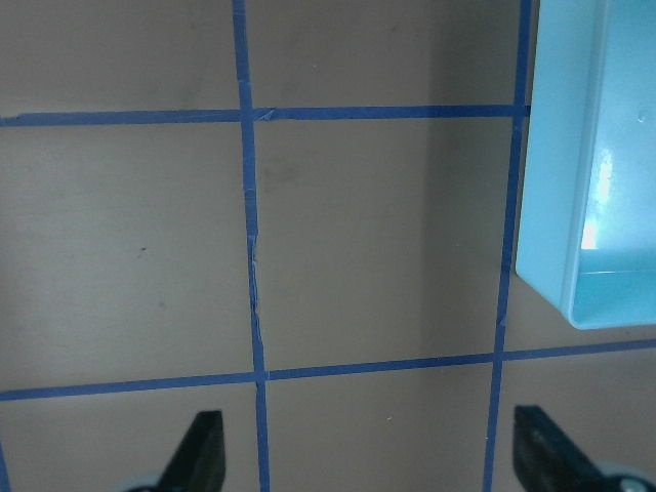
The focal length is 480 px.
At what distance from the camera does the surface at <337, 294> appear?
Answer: 44.8 centimeters
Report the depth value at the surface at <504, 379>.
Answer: 49.7 centimeters
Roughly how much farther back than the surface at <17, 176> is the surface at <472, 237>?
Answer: 6.5 centimeters
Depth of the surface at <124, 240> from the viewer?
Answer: 41.0 centimeters
